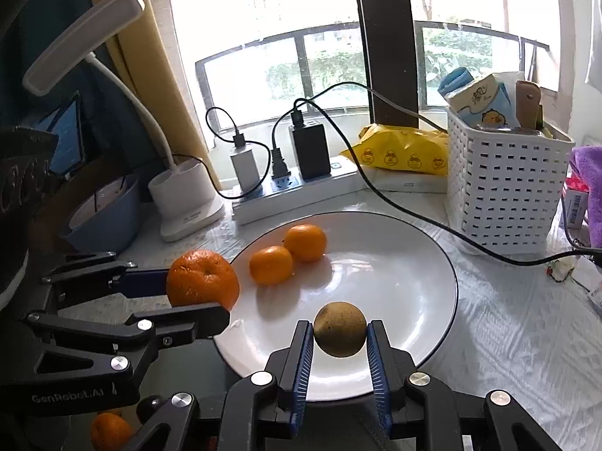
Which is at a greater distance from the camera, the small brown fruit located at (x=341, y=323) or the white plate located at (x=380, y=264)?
Between the small brown fruit located at (x=341, y=323) and the white plate located at (x=380, y=264), the one lying at greater depth is the white plate.
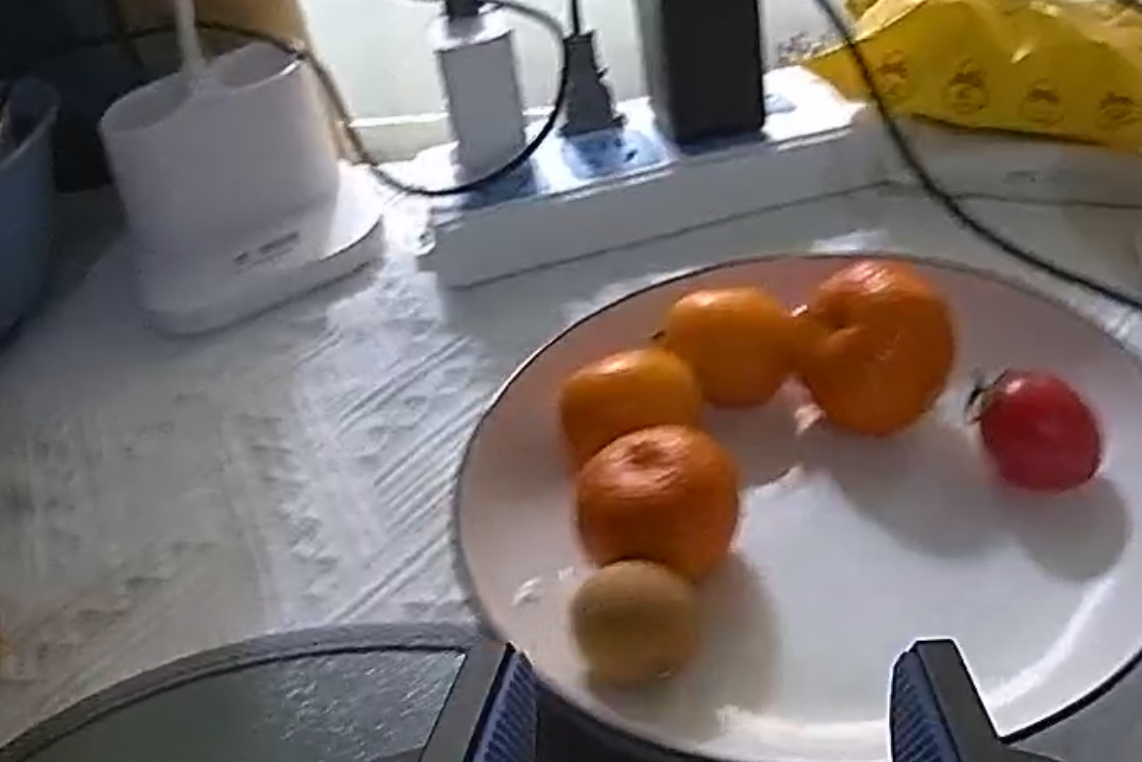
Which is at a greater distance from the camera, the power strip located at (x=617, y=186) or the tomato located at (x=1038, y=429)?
Between the power strip located at (x=617, y=186) and the tomato located at (x=1038, y=429), the one lying at greater depth is the power strip.
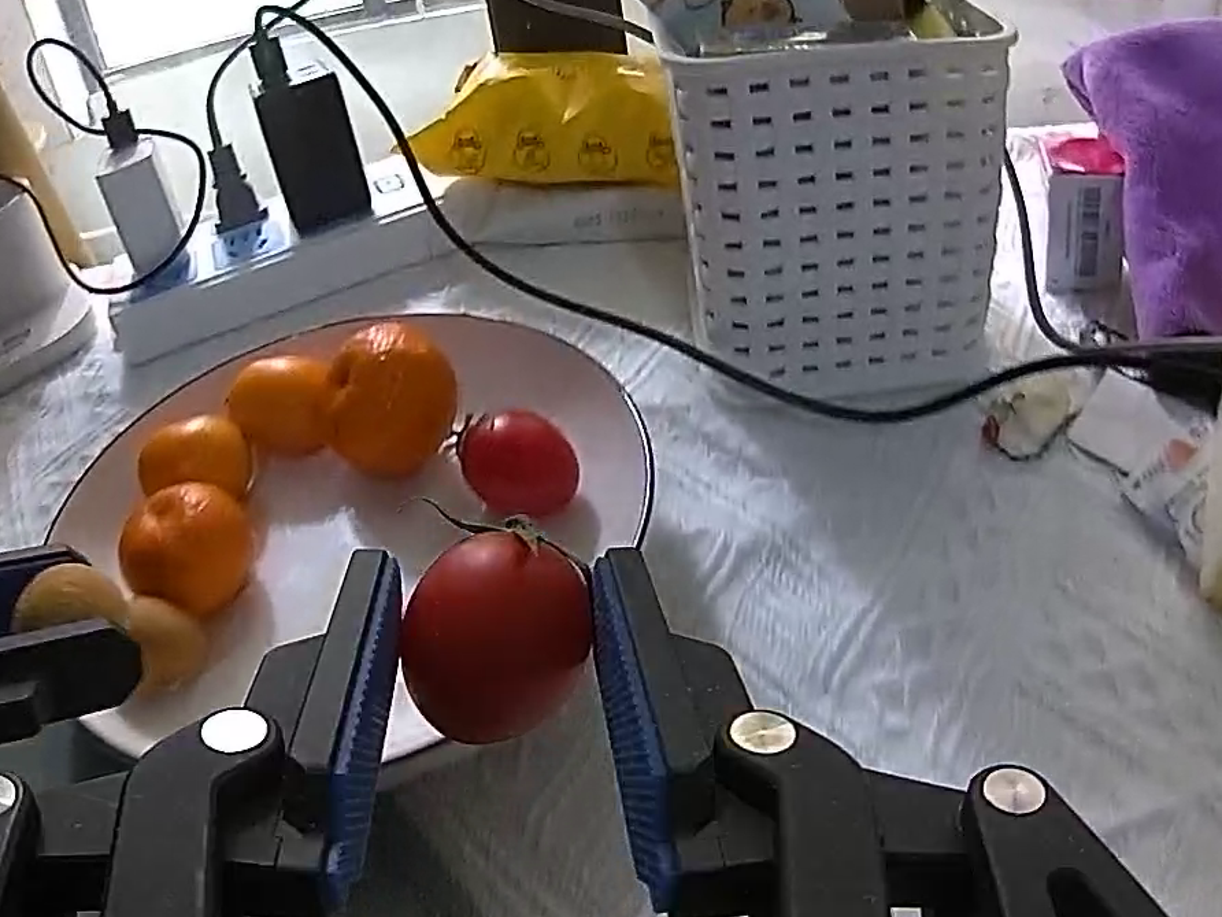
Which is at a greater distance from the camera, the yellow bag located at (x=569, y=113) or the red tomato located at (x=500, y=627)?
Between the yellow bag located at (x=569, y=113) and the red tomato located at (x=500, y=627), the one lying at greater depth is the yellow bag.
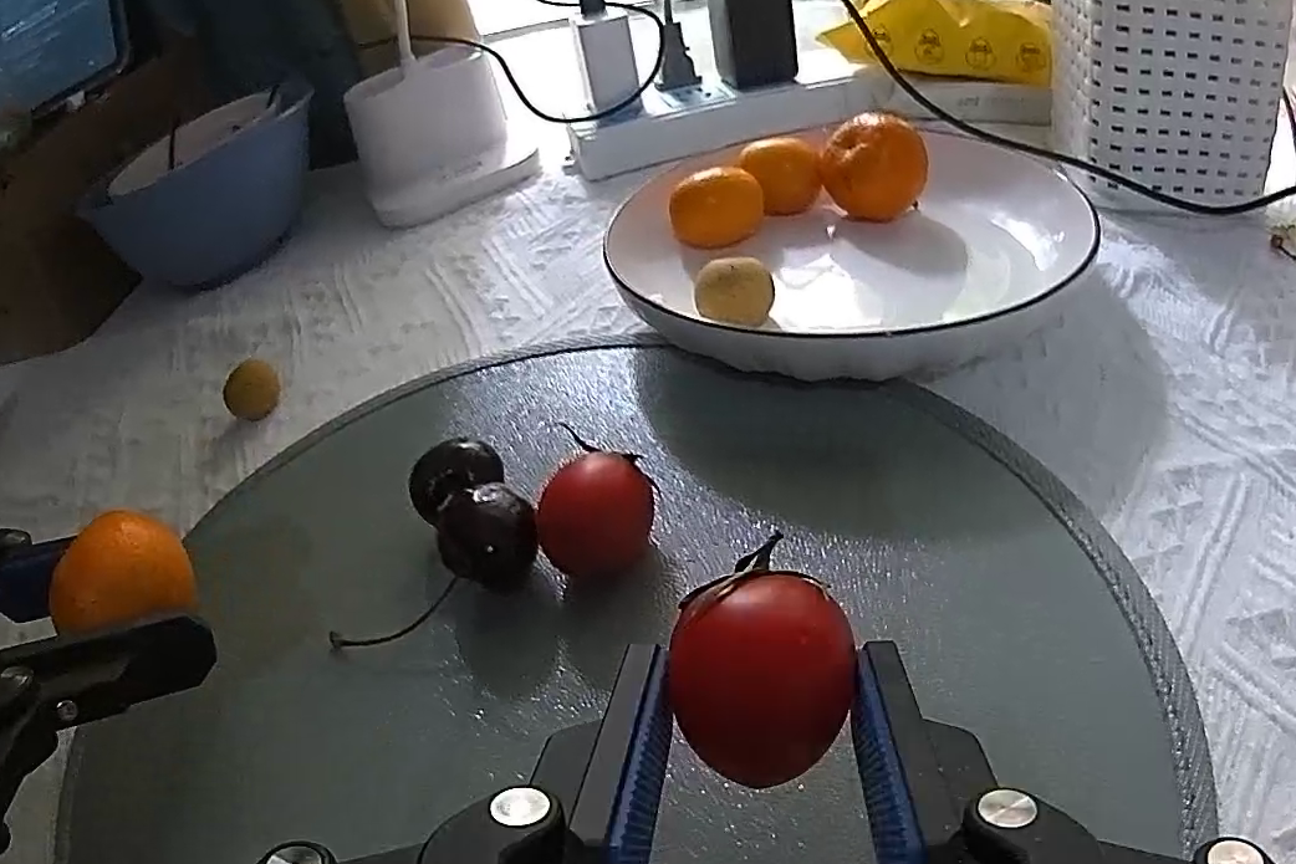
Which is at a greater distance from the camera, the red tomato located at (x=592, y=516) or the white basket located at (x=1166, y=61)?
Between the red tomato located at (x=592, y=516) and the white basket located at (x=1166, y=61), the one lying at greater depth is the white basket.
